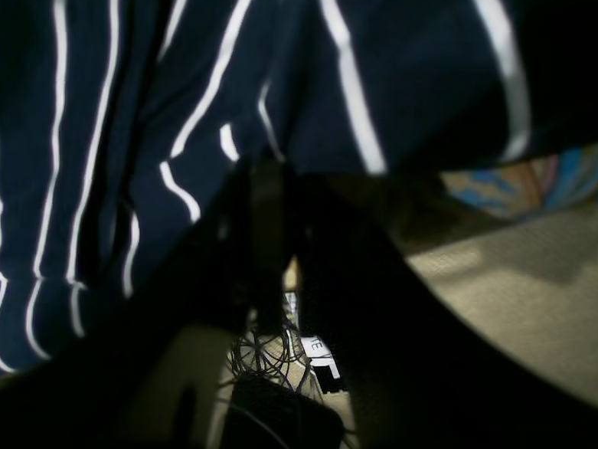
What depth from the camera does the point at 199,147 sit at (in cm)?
13.5

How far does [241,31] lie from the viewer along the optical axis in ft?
0.395

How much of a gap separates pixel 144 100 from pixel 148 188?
0.029 metres

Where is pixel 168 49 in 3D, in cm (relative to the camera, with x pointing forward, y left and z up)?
(12.8, 4.1, 5.5)

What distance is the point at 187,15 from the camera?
0.124m

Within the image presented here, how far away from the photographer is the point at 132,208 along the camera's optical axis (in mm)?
147

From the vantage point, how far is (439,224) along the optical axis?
0.404 feet

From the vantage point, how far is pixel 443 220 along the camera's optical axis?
0.123 metres

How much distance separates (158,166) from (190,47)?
41 mm

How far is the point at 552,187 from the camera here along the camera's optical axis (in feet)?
0.374

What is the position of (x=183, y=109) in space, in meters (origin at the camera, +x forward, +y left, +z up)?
(0.134, 0.038, 0.037)

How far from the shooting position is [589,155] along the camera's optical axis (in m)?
0.104

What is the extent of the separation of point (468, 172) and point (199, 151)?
0.082m

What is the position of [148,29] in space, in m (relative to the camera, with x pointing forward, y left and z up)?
(0.127, 0.047, 0.061)

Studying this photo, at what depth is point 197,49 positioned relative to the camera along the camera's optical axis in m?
0.127
